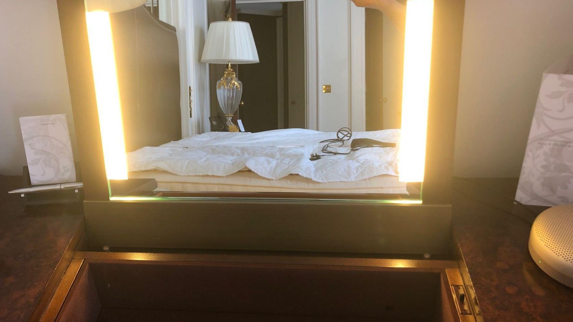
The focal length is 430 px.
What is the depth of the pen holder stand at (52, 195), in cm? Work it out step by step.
Endpoints: (22, 178), (82, 200)
Physical span ≈ 11.7 cm
Span in the image = √((82 − 22)² + (200 − 178)²) = 64 px
Distance = focal length × physical span ÷ span in the image = 430 × 11.7 ÷ 64 = 78.6 cm
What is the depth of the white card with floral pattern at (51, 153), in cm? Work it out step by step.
Endpoints: (42, 115), (54, 184)
Physical span ≈ 13.4 cm
Span in the image = √((54 − 42)² + (184 − 115)²) = 70 px
Distance = focal length × physical span ÷ span in the image = 430 × 13.4 ÷ 70 = 82.3 cm
